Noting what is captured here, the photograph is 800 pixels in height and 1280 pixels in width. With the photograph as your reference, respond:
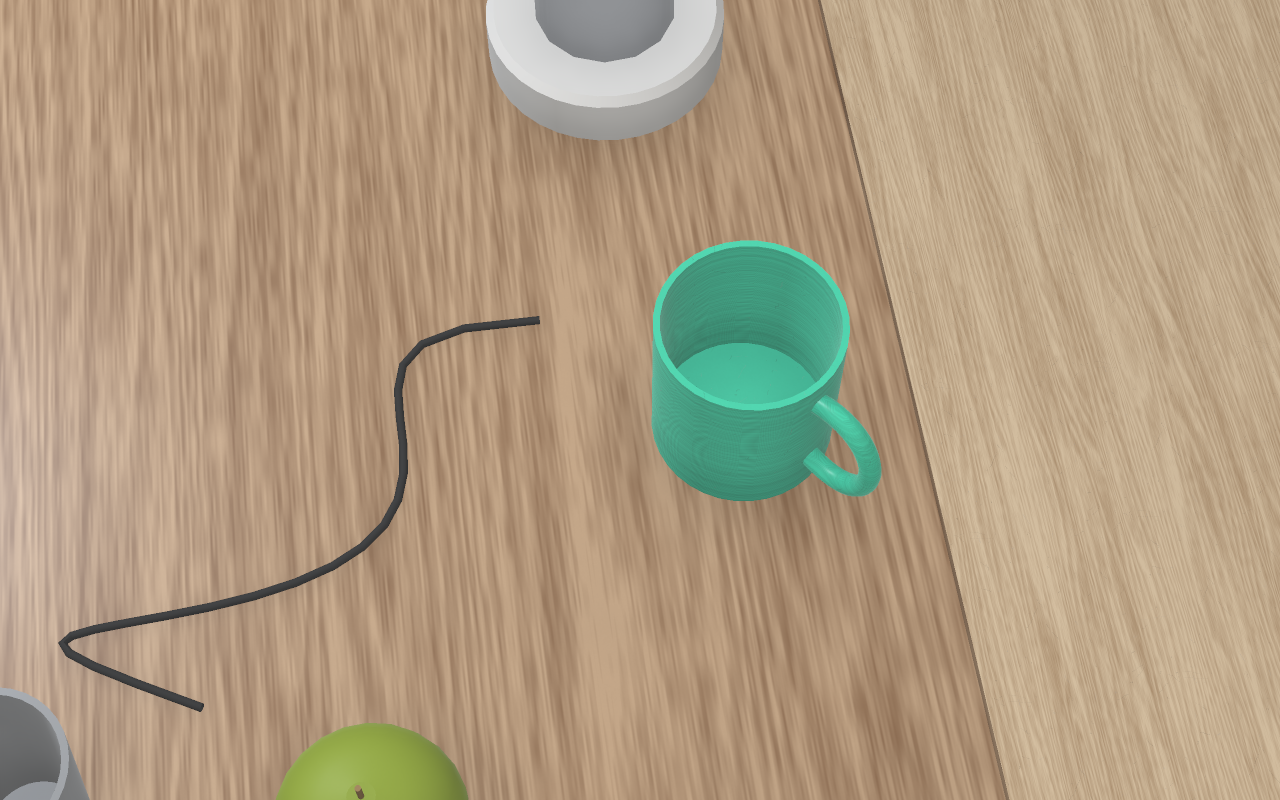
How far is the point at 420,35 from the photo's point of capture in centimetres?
102.4

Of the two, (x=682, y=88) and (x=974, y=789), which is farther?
(x=682, y=88)

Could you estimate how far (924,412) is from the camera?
5.968 feet

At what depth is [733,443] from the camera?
84.8 centimetres

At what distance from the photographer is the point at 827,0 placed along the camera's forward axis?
6.724ft

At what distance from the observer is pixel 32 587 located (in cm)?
87.7

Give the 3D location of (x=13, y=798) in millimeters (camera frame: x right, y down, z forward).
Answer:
(-264, 168, 827)

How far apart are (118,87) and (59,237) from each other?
0.306ft

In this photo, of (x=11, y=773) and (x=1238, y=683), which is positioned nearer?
(x=11, y=773)

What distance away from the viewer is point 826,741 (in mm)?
843

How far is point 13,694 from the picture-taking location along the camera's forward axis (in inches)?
30.12

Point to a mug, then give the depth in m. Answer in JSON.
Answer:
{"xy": [754, 354], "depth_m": 0.929}

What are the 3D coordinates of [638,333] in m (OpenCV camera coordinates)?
(-0.001, -0.032, 0.939)

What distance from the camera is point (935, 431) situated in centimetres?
181.0

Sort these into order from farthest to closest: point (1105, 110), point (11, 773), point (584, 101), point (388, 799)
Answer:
point (1105, 110)
point (584, 101)
point (11, 773)
point (388, 799)

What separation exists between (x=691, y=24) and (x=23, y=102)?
13.52 inches

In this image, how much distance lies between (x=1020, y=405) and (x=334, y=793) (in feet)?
3.849

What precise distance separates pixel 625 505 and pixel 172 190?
28.5 centimetres
